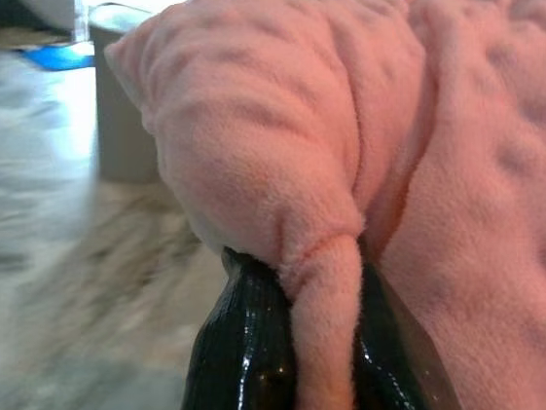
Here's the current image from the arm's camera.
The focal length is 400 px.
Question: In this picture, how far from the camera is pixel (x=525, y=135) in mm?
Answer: about 100 millimetres

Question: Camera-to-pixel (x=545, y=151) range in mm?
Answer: about 97 millimetres

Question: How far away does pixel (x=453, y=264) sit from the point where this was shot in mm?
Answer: about 82 millimetres

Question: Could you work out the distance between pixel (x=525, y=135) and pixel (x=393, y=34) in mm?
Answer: about 51 millimetres

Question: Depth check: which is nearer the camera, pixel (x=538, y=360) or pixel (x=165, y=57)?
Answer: pixel (x=538, y=360)

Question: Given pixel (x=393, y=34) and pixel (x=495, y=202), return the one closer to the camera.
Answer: pixel (x=495, y=202)

